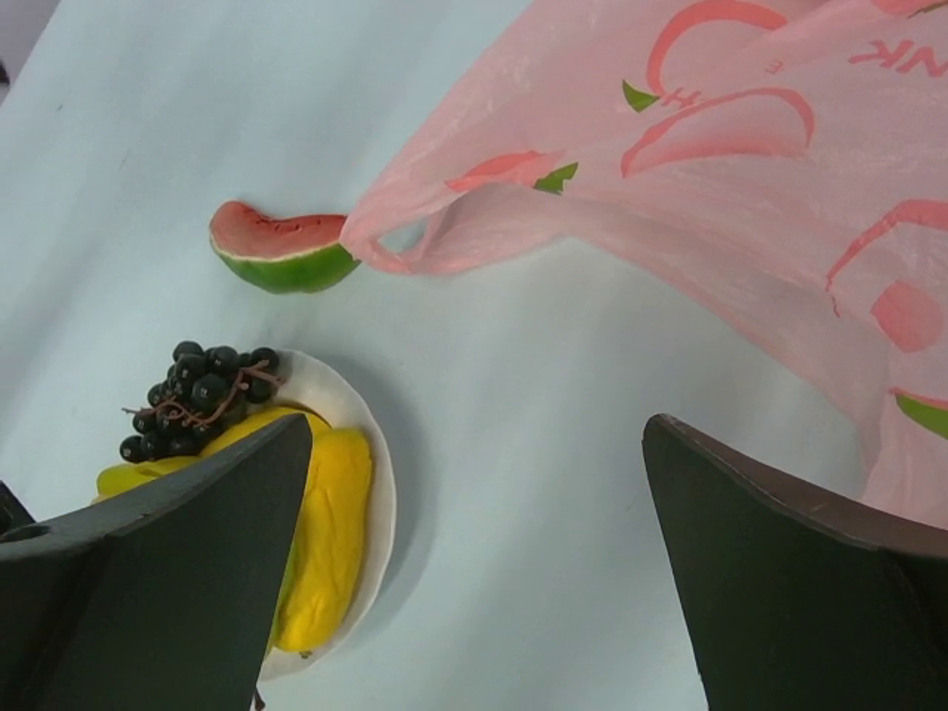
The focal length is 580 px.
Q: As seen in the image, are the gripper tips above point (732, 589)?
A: yes
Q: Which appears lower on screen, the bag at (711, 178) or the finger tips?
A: the finger tips
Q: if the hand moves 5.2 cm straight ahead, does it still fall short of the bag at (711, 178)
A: yes
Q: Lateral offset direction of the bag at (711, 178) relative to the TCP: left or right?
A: right
